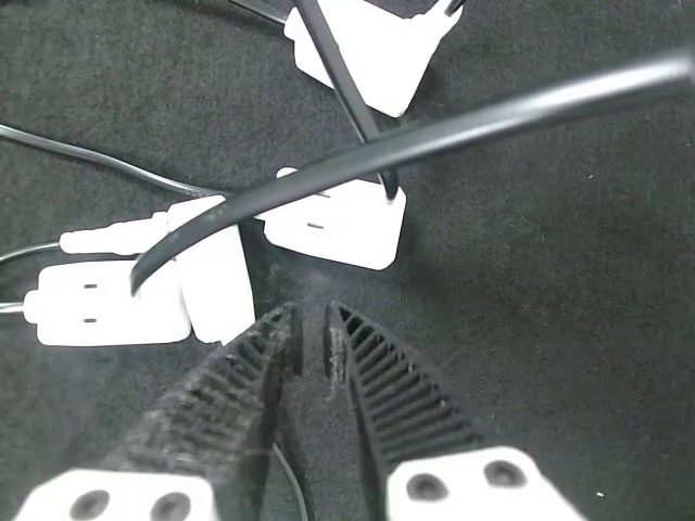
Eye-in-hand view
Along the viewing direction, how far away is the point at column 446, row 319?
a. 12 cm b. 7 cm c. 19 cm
c
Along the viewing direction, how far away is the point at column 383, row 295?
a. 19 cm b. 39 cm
a
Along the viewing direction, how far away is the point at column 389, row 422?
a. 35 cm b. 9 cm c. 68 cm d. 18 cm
b
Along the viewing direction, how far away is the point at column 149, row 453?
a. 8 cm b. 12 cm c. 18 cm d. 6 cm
a
